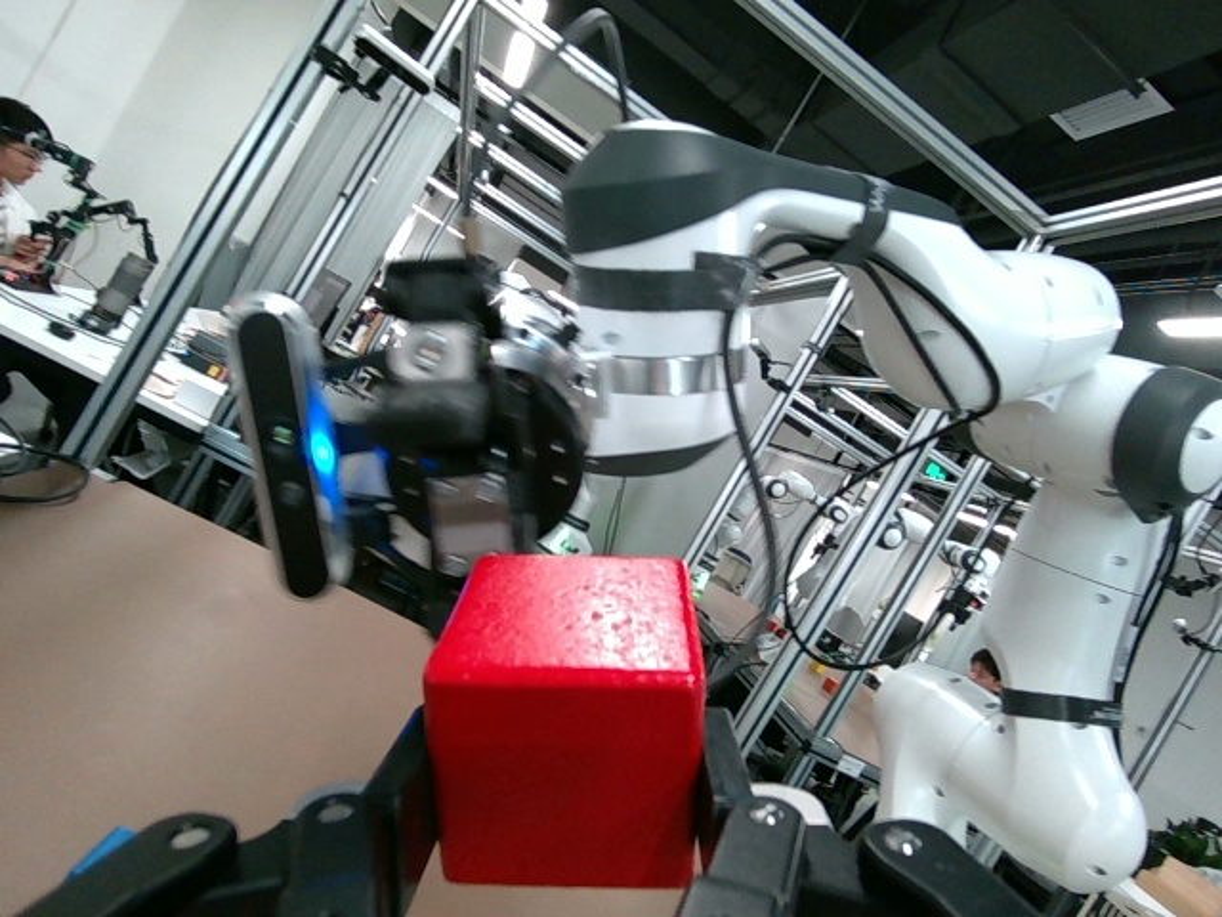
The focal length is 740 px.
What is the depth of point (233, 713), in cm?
74.7
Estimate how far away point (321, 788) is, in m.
0.71
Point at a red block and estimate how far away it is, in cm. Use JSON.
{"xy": [566, 669], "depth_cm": 12.9}
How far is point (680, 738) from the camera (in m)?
0.13
